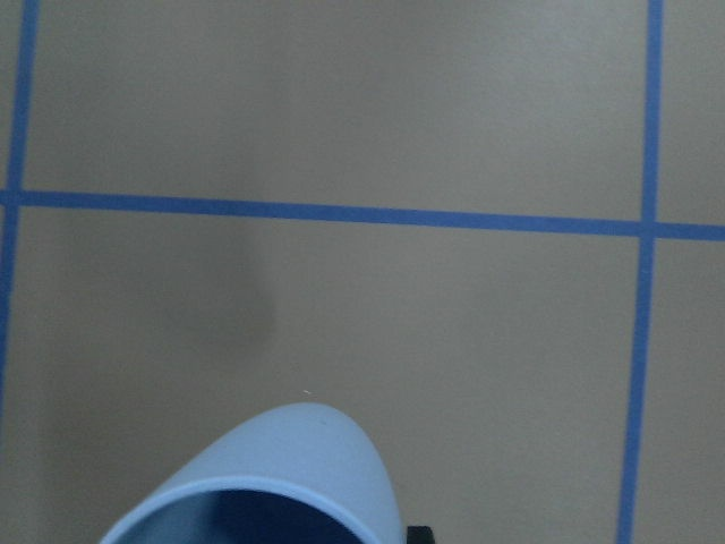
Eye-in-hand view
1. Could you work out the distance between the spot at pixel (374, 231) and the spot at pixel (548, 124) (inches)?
5.1
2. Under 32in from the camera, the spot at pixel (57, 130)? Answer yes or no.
yes
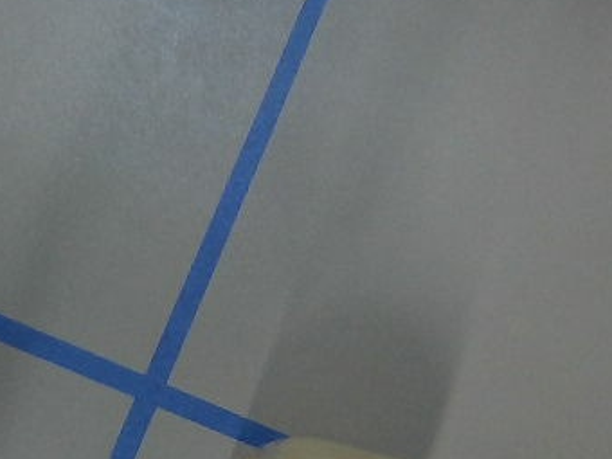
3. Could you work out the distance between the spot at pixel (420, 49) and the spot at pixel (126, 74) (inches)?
5.7
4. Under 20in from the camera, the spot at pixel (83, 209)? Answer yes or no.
yes
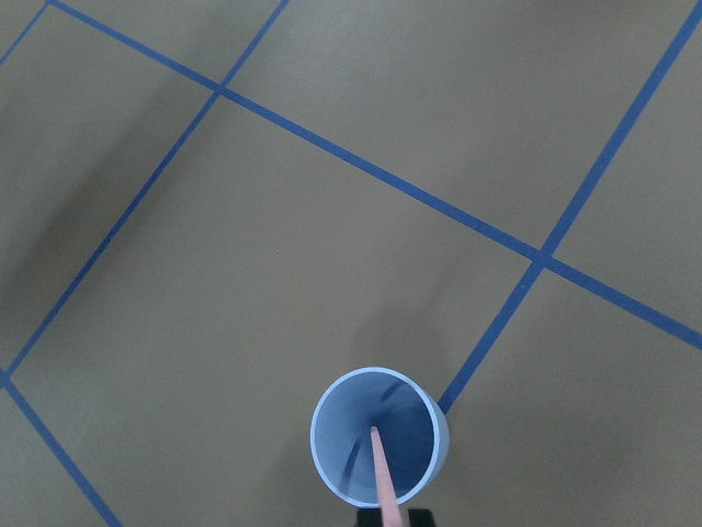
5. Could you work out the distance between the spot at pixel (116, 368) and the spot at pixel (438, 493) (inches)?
13.0
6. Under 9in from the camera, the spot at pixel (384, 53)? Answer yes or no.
no
